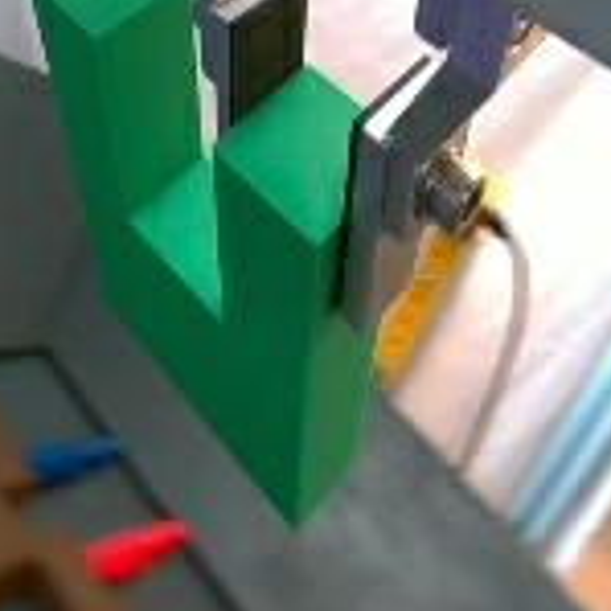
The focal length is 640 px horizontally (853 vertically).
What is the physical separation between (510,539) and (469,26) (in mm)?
505

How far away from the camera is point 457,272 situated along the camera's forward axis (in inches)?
25.06

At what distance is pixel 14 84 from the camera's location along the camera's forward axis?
0.59 meters

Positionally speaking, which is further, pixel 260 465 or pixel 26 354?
pixel 26 354

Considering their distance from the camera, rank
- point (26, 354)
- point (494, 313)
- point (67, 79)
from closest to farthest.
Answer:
point (67, 79), point (26, 354), point (494, 313)

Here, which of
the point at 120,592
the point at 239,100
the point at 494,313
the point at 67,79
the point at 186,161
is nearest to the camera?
the point at 239,100

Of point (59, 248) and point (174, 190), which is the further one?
point (59, 248)

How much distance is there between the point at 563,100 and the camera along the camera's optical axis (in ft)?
1.95

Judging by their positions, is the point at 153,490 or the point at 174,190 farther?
the point at 153,490

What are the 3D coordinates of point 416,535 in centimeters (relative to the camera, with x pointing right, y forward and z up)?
(9.4, 54.5, -14.7)

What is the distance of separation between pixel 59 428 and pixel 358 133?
0.49m

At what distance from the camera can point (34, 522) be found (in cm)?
45.5

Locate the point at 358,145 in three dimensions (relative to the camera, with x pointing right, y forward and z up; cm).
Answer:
(0.9, 11.5, 2.1)

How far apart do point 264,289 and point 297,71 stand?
0.04 m

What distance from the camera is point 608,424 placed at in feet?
1.88

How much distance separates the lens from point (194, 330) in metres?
0.18

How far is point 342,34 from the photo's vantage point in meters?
0.69

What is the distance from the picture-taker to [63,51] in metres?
0.17

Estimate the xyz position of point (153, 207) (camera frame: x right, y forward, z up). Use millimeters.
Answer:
(-44, 187, 21)

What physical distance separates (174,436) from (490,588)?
0.946 feet

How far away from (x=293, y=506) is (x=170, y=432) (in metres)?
0.41

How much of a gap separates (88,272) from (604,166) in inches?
19.32

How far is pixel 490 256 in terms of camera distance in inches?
24.64
